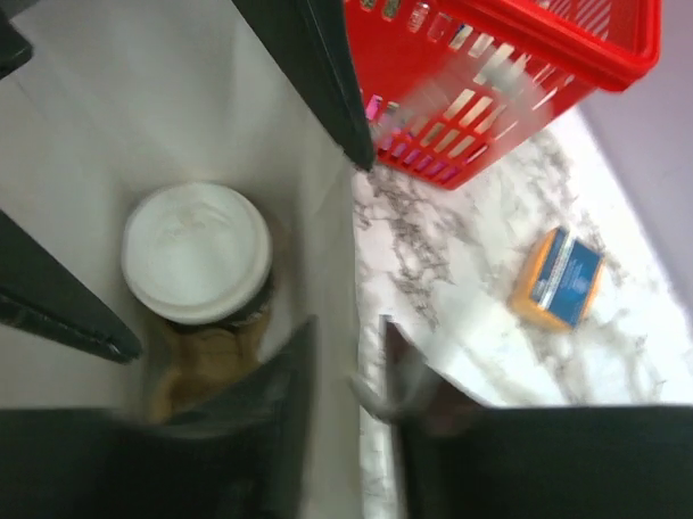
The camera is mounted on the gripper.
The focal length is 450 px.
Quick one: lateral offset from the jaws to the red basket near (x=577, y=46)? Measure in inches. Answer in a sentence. In the left-right direction, the red basket near (x=577, y=46) is displaced from the claw by 5.2 in right.
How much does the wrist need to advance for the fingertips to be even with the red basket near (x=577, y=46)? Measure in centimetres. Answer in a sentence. Depth-wise, along the approach, the red basket near (x=577, y=46) lies in front of the fingers by 19.3 cm.
